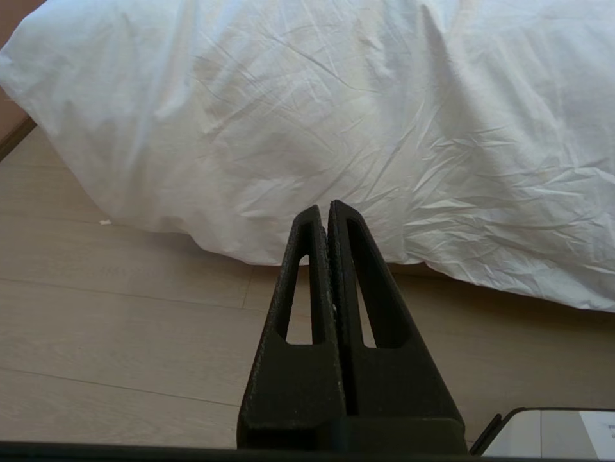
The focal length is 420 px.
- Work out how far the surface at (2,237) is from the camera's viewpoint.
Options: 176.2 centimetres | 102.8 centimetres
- 102.8 centimetres
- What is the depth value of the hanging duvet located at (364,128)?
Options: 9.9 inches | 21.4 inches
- 21.4 inches
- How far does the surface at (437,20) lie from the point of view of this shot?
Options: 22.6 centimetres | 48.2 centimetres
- 48.2 centimetres
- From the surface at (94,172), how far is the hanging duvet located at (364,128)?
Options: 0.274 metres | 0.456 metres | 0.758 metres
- 0.456 metres
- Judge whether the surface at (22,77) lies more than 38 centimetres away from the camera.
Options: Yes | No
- Yes
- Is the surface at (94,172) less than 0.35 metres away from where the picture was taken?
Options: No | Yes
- No
